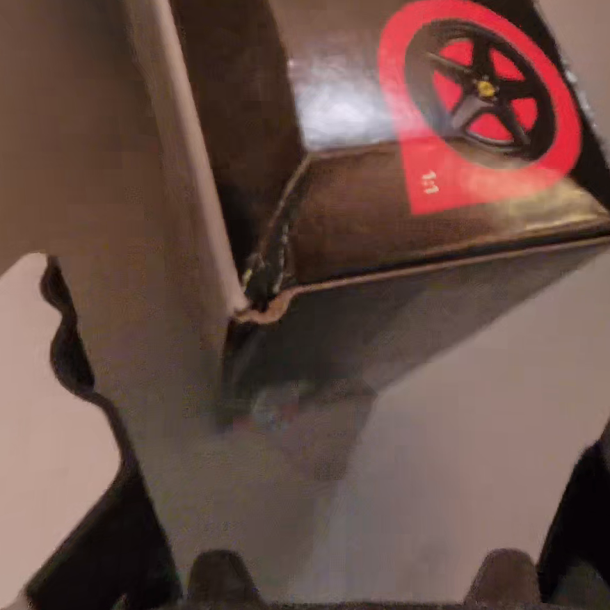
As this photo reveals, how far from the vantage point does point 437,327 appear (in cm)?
12.5

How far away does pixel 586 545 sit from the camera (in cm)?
7.2

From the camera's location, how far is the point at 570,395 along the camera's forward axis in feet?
0.676

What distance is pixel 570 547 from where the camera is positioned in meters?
0.190

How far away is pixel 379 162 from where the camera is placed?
0.085 metres

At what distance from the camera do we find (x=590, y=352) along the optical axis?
0.211 meters
